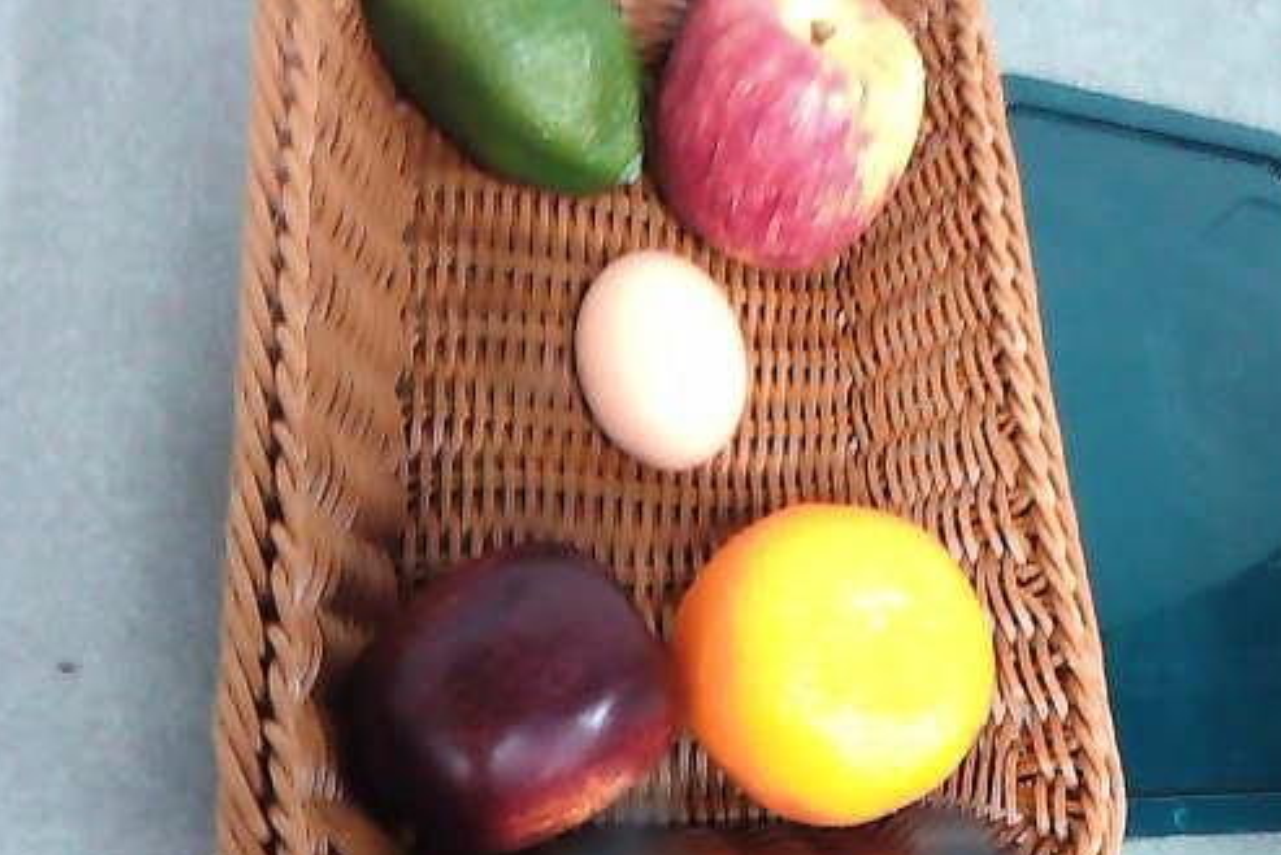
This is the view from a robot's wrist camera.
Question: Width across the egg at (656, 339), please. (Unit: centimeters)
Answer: 4.2

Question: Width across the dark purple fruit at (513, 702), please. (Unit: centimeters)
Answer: 6.6

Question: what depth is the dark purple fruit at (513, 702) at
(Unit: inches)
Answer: 9.1

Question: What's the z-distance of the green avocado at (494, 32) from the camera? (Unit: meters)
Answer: 0.291

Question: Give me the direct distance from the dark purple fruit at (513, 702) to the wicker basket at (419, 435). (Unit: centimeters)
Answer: 10.2

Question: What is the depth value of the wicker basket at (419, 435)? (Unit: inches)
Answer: 11.9

